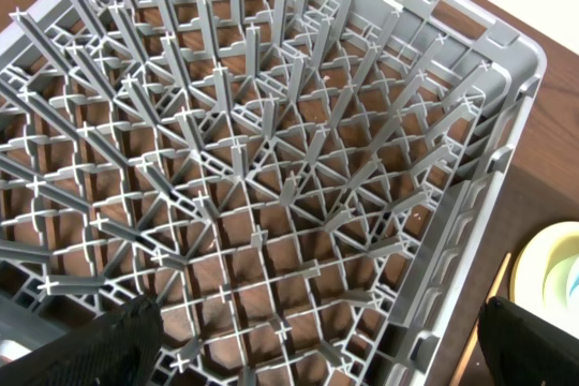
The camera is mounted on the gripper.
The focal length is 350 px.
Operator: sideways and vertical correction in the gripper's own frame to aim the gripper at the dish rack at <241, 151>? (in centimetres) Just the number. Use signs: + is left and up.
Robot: [+6.3, -2.5]
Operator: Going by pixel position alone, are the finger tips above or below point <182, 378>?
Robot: above
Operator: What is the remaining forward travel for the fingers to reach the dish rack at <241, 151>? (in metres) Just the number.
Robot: 0.208
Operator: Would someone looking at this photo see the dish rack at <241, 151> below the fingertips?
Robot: no
